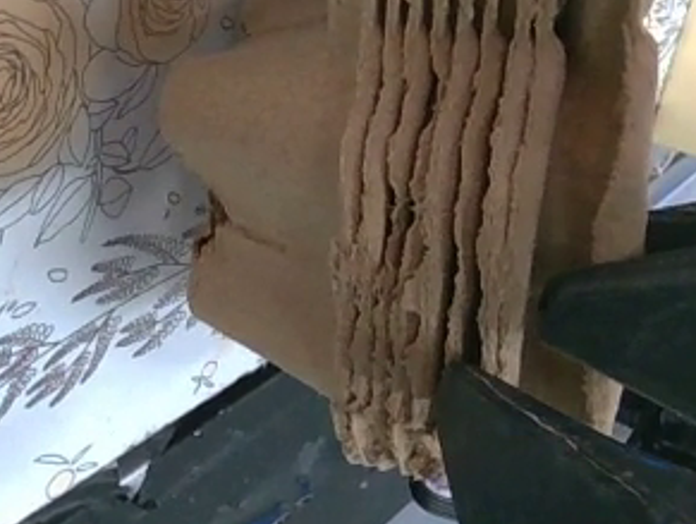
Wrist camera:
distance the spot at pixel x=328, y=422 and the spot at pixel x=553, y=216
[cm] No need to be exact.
Around 20 centimeters
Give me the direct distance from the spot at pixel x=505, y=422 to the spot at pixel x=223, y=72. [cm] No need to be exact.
Around 8 centimeters
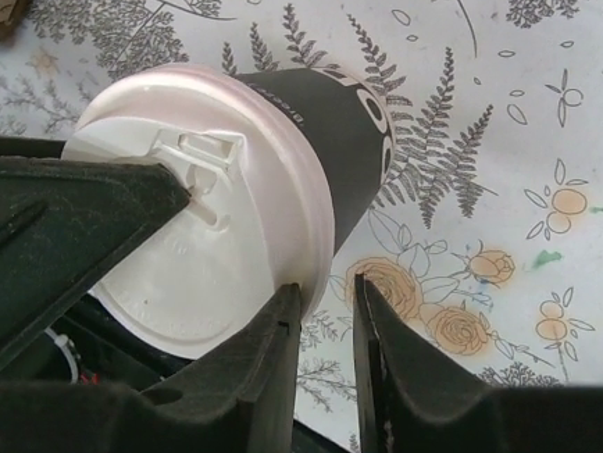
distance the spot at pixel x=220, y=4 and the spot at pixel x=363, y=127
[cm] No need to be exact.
Around 10 centimeters
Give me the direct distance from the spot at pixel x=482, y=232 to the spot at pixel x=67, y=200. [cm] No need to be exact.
Around 17 centimeters
